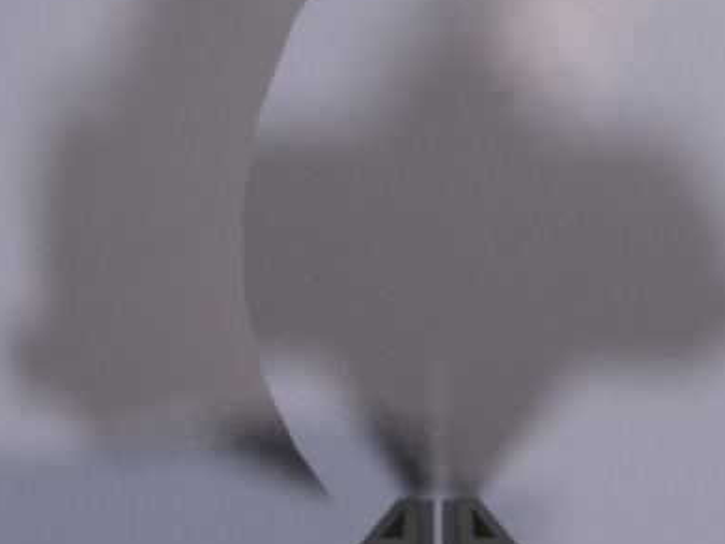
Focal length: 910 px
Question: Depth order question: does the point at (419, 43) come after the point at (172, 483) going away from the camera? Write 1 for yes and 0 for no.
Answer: 0

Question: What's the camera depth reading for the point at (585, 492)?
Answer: 0.135 metres

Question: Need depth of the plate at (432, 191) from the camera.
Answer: 0.111 metres

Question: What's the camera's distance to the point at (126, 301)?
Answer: 0.119 metres

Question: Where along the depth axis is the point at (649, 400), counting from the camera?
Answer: 0.125 metres

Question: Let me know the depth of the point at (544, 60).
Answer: 0.101 metres

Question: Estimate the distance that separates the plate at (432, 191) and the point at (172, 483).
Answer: 0.058 metres

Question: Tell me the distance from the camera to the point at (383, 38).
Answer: 0.101 metres

